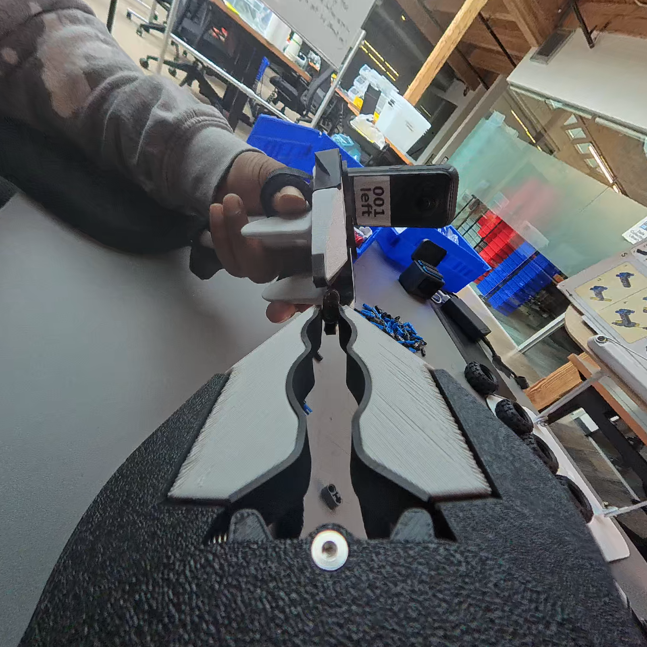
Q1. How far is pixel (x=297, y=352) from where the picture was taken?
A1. 104 millimeters.

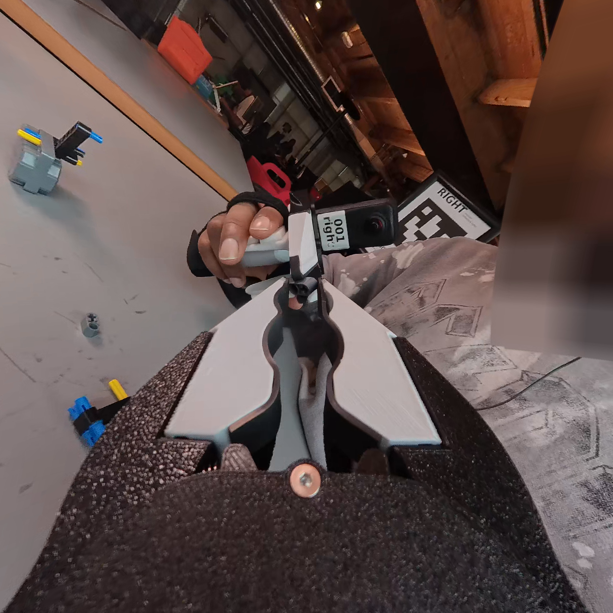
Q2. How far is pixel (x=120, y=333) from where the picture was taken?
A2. 193 millimeters.

